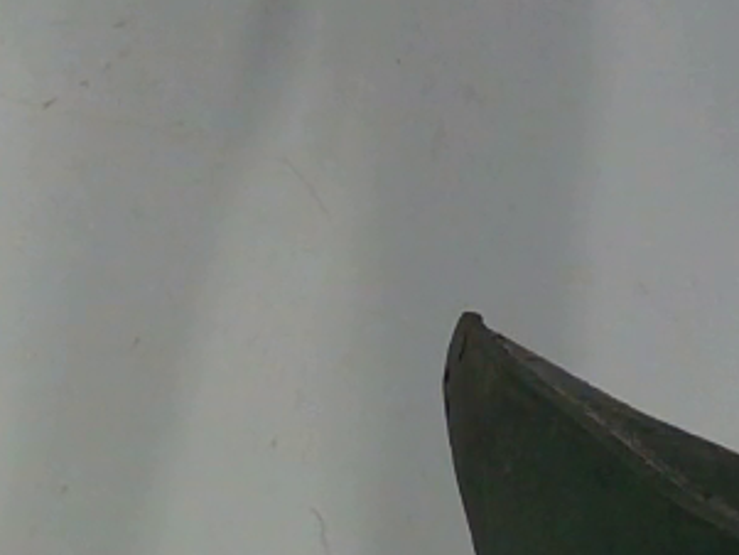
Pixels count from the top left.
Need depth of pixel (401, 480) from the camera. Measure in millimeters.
around 442 millimeters
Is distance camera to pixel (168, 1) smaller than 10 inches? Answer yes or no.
no
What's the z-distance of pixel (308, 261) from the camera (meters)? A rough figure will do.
around 0.47 meters
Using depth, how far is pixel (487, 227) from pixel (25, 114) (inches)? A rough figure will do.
around 9 inches
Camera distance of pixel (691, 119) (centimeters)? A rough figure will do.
around 57 centimeters
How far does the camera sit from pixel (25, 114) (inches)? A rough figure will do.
around 18 inches
